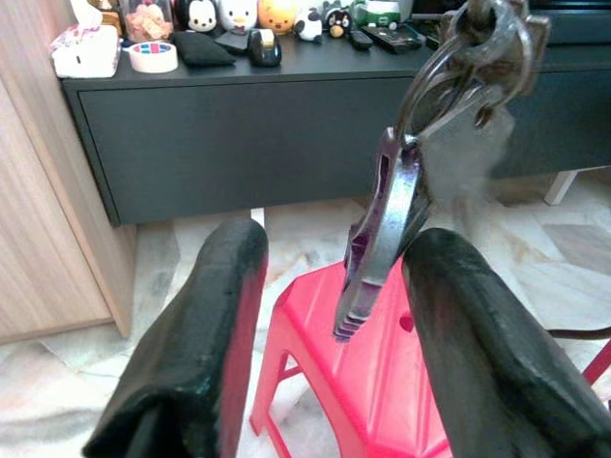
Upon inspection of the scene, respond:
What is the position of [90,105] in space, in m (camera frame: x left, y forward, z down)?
(0.416, 0.762, -0.239)

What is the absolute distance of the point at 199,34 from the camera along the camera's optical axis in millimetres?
910

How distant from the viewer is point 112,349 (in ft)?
3.087

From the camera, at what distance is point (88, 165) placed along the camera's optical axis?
0.836 meters

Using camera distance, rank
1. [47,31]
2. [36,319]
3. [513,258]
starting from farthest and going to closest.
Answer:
1. [513,258]
2. [36,319]
3. [47,31]

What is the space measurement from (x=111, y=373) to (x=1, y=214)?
0.425 meters

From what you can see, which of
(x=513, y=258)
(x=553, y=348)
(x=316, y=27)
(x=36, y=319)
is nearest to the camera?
(x=553, y=348)

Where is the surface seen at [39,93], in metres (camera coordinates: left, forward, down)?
(0.435, 0.643, -0.222)

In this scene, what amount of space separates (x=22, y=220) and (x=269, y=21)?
75.5cm

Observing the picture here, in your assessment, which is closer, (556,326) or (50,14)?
(50,14)

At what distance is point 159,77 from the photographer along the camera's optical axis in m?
0.782

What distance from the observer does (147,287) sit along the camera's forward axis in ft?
3.583

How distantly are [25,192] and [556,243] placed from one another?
146.2cm

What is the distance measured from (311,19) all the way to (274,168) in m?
0.403

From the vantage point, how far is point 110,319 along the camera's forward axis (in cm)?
91.7

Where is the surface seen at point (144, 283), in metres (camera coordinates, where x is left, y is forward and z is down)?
(0.450, 1.101, 0.154)

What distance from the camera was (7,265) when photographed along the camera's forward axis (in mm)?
743

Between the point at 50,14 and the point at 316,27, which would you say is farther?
the point at 316,27

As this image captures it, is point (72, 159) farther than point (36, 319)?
No

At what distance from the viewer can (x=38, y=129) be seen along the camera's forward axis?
61.7 cm

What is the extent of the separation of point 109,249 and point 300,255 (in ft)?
1.796

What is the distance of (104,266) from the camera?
2.778ft

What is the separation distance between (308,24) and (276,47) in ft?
0.692
